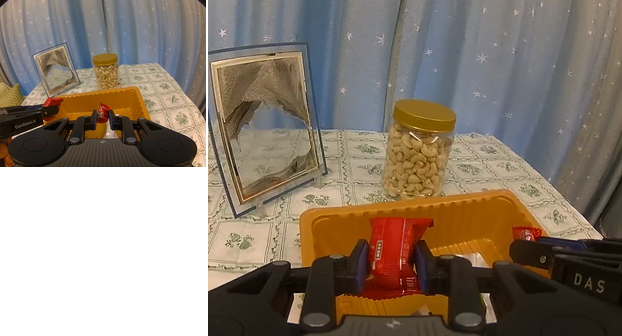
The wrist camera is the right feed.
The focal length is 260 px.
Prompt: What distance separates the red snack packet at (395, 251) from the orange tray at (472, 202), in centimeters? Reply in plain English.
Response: The segment joining the red snack packet at (395, 251) and the orange tray at (472, 202) has a length of 19.5 cm.

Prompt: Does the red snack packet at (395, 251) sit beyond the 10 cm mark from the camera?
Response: Yes

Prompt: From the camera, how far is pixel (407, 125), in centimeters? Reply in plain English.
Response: Pixel (407, 125) lies at roughly 35.3 cm from the camera.

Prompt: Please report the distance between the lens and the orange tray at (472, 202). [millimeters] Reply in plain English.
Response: The distance between the lens and the orange tray at (472, 202) is 314 mm.

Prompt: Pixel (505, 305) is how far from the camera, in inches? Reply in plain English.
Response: The camera is separated from pixel (505, 305) by 2.8 in.

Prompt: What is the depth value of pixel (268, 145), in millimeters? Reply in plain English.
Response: Seen from the camera, pixel (268, 145) lies at a depth of 313 mm.

